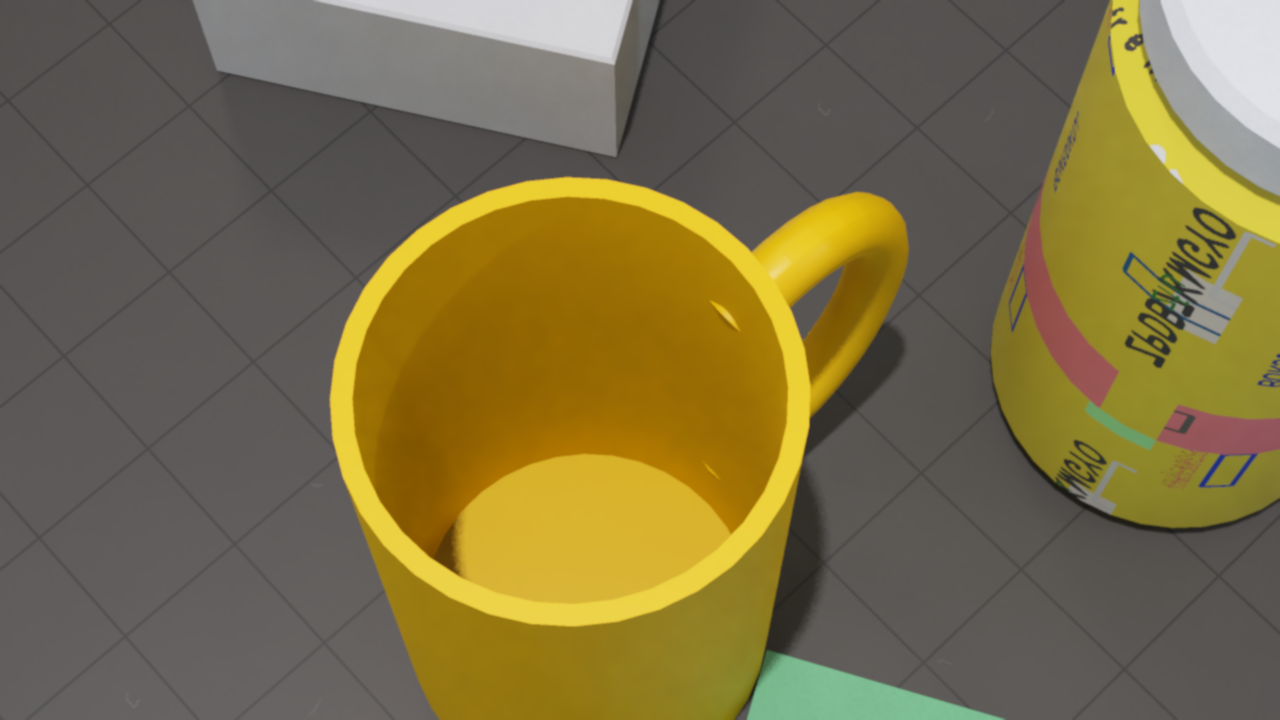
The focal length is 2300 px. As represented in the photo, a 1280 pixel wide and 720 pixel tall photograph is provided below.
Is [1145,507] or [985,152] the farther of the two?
[985,152]

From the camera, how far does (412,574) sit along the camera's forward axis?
1.004 ft

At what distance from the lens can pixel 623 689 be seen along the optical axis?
1.108ft

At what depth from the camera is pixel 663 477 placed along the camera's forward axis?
425 millimetres

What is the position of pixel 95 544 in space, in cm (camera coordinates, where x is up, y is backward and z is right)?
(-3.4, -42.4, -10.0)

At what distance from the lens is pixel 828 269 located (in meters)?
0.341

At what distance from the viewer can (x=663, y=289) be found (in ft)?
1.142

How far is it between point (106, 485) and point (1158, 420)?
192 mm

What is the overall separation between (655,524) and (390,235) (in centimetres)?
7.9

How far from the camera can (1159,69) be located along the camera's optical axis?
0.309m

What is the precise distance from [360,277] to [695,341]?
107mm

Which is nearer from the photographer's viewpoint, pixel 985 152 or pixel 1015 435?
pixel 1015 435

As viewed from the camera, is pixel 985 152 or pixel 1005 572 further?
pixel 985 152

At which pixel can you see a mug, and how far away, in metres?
(595, 439), 0.419 metres

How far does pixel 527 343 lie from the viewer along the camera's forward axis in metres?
0.373

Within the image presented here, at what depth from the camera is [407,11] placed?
1.384 feet

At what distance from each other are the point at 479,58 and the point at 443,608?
0.483 ft

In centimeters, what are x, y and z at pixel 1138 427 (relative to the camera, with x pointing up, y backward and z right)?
(-1.1, -38.2, 8.3)
